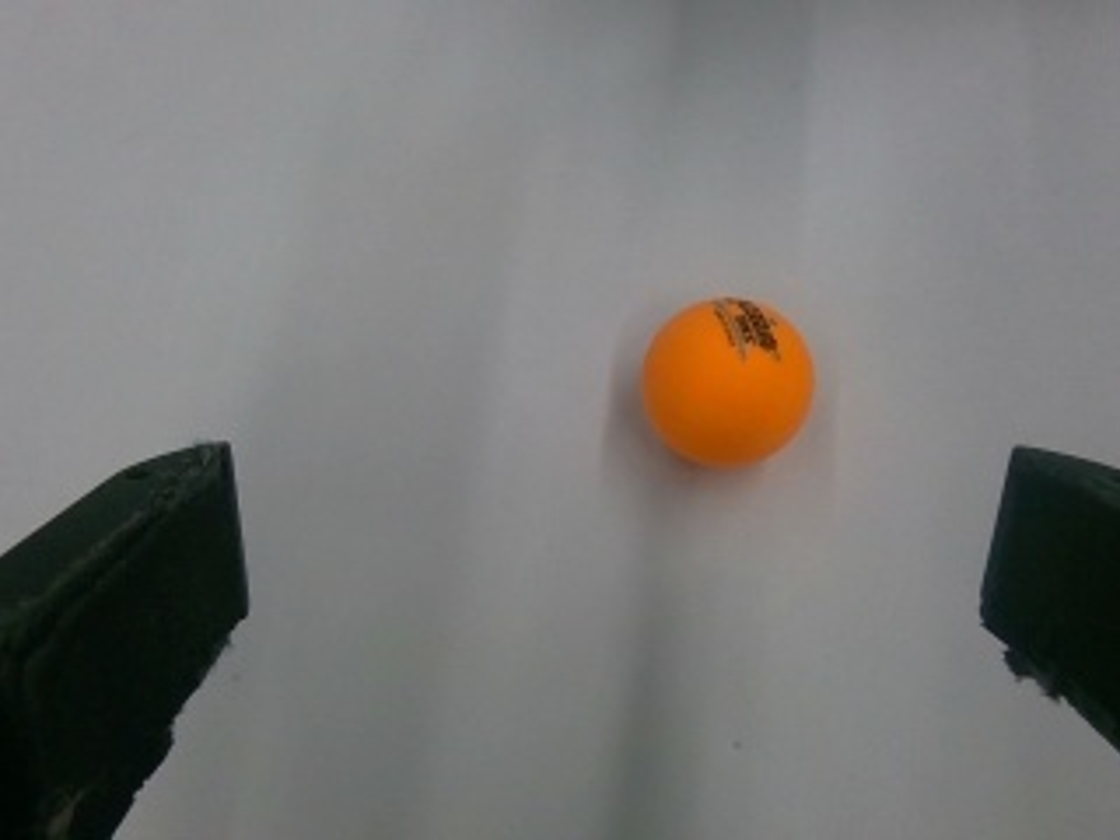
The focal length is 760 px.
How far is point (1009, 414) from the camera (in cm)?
19.2
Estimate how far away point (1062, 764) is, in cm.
16.8
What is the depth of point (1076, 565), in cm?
7.6
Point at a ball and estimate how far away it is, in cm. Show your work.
Position in the image: (726, 379)
Edges: (642, 383), (813, 383)
Size in pixels = 813 - 642 = 171 px
Actual size ≈ 3.8 cm
Distance = focal length * actual size / size in pixels = 760 * 3.8 / 171 = 16.9 cm
